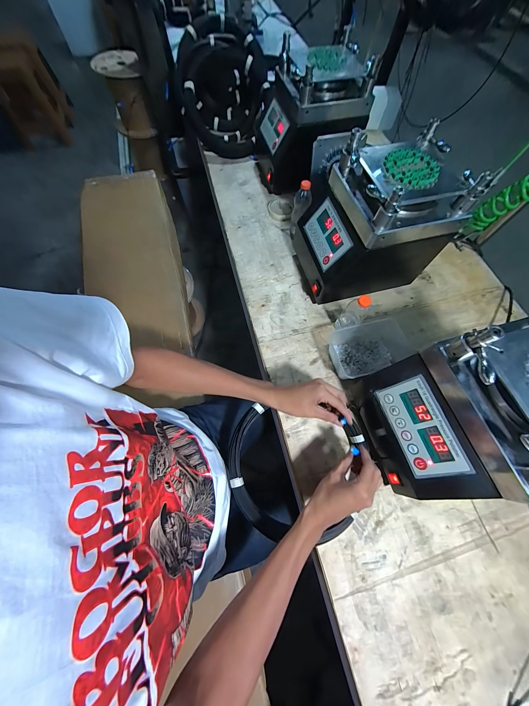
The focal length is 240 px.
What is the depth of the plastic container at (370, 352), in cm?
57.3
